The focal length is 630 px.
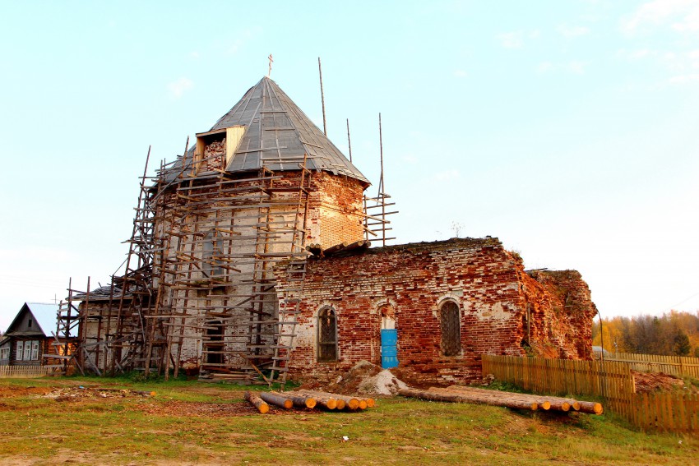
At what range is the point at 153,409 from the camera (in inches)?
518

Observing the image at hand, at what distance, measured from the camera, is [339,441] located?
33.2ft

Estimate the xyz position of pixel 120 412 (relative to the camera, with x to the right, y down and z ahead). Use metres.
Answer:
(-4.58, 3.58, 12.58)

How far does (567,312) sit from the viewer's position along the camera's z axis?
23.9 meters

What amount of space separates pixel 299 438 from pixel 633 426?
6.83 m

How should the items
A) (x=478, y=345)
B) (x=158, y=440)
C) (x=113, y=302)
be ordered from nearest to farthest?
(x=158, y=440), (x=478, y=345), (x=113, y=302)

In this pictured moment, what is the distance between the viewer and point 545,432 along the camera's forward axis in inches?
468

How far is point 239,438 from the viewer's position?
10.1 metres

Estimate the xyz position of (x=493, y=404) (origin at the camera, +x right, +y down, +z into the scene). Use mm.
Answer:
(3005, 3579, 13109)

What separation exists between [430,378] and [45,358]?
25.9 meters

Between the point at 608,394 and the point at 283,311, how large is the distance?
10.4 m

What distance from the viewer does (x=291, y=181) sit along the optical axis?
23.2 metres

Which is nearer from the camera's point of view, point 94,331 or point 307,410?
point 307,410

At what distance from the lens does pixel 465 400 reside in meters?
13.8

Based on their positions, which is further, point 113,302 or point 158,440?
point 113,302

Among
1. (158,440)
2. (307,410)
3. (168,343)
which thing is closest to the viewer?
(158,440)

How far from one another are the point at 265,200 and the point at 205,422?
12.3m

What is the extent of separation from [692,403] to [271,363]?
502 inches

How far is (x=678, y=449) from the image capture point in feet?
36.4

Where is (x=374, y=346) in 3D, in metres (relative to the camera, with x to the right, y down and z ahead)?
(0.76, 3.43, 19.02)

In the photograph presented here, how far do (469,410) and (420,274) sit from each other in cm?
636

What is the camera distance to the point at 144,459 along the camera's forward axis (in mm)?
8383

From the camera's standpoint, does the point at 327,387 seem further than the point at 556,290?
No
